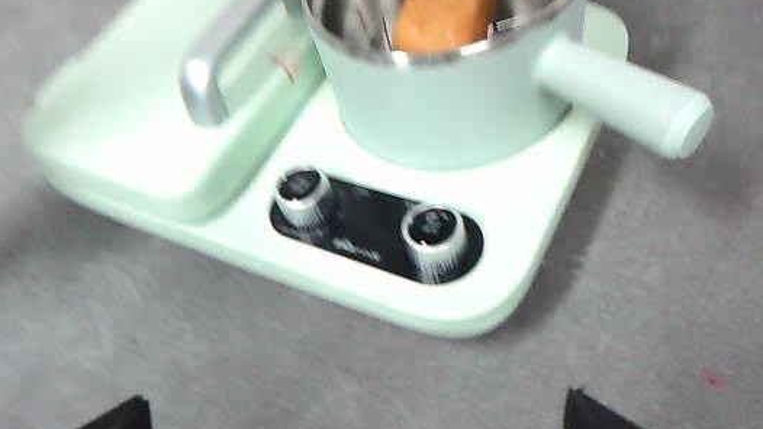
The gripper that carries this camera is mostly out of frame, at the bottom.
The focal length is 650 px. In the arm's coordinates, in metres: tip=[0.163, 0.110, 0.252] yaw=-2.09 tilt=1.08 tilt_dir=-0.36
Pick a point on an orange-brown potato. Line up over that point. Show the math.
Orange-brown potato: pixel (446, 0)
Spot straight below the gripper: below the picture
Gap right in the picture ~ 0.024 m
Gap up in the picture ~ 0.274 m
Picture right, in the arm's axes = (cos(yaw), sin(yaw)) = (cos(-2.09), sin(-2.09)) = (-0.496, -0.868)
Picture up, in the arm's axes = (-sin(yaw), cos(yaw)) = (0.868, -0.496)
Move = gap right * picture right + gap up * picture up = 0.024 * (-0.496, -0.868) + 0.274 * (0.868, -0.496) = (0.226, -0.157) m
Goal = tip + move = (0.163, 0.110) + (0.226, -0.157) = (0.389, -0.047) m
Length of the move = sqrt(0.226**2 + (-0.157)**2) = 0.275 m
Lined up before moving (within 0.02 m)? 0.275 >= 0.02, so no
